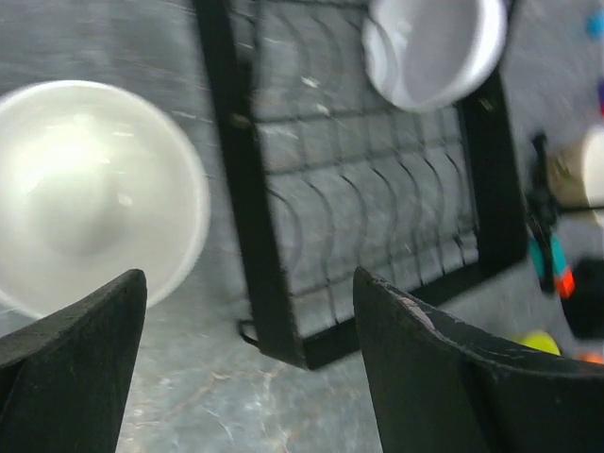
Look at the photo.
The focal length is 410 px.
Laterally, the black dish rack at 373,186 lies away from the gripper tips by 11 cm to the right.
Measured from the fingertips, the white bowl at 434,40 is 28 cm away.
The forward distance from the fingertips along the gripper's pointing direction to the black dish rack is 18 cm.
